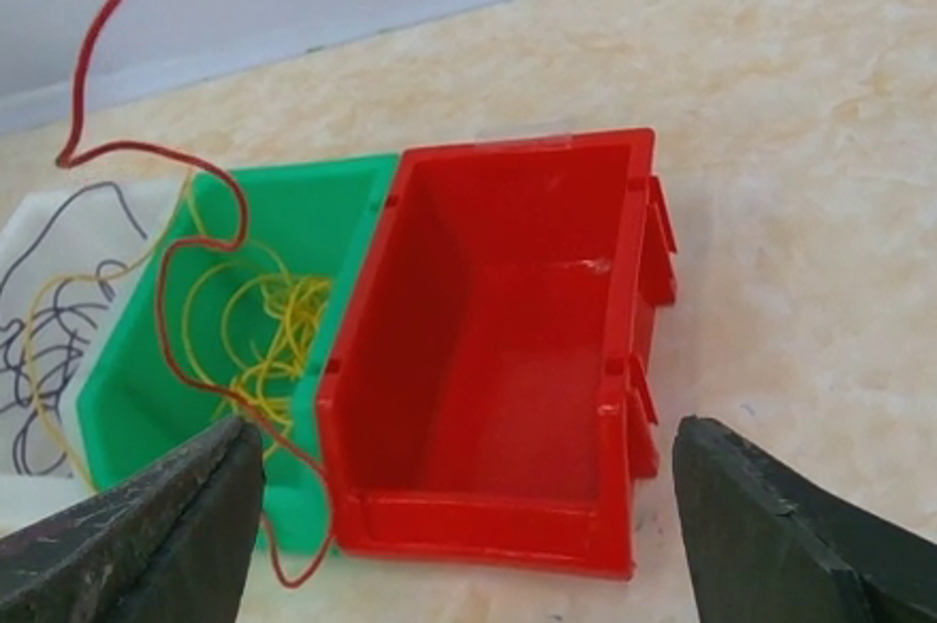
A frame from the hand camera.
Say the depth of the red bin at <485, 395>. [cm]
43.0
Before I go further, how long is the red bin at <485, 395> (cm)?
18.2
